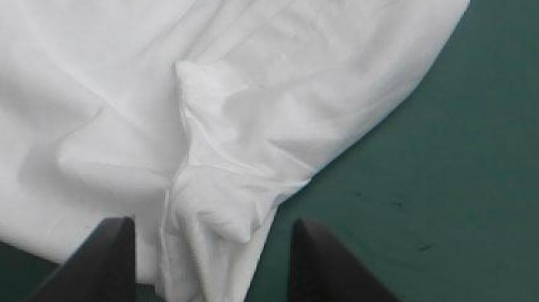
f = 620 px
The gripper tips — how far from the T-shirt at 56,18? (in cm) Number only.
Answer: 26.2
